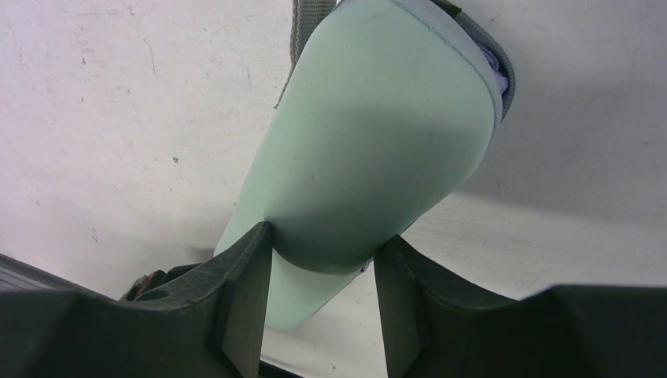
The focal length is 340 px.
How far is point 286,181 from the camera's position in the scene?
128mm

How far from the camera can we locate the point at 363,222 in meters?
0.127

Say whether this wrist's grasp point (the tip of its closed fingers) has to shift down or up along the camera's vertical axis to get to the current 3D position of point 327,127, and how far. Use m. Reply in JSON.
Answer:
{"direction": "up", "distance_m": 0.038}

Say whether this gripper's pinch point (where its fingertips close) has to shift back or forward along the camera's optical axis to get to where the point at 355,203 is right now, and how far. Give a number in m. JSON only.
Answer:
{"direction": "back", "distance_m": 0.027}

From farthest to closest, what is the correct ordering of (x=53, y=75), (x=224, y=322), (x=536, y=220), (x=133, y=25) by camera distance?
(x=53, y=75) → (x=133, y=25) → (x=536, y=220) → (x=224, y=322)

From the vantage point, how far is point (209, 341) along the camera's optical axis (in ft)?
0.218

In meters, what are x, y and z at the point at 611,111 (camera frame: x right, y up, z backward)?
(0.102, 0.028, -0.122)

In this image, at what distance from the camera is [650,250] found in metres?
0.141

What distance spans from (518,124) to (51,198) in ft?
1.412

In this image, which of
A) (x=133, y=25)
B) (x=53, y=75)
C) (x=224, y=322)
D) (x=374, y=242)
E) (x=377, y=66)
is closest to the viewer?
(x=224, y=322)

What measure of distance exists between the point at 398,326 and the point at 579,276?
11.7cm

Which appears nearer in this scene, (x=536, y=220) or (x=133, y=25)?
(x=536, y=220)

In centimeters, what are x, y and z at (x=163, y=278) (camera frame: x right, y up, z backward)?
(-12.3, -6.6, -25.1)

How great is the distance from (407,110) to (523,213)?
0.093m

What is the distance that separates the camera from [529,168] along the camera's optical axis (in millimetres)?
144

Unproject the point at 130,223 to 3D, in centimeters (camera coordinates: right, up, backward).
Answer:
(-18.3, -3.2, -31.0)

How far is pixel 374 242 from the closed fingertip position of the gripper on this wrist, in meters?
0.026

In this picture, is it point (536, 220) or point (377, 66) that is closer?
point (377, 66)

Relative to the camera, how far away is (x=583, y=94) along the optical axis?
0.123 m

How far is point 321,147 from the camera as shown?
0.114 metres

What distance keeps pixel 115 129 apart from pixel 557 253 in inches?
11.39

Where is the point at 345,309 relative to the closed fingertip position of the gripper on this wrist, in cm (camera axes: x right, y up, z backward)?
(1.4, -6.8, -9.4)

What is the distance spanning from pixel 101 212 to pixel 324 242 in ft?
0.938

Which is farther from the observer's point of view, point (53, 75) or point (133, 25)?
point (53, 75)

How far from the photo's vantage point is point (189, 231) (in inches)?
10.91

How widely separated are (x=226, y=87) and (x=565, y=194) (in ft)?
0.570

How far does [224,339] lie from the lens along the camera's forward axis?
0.075m
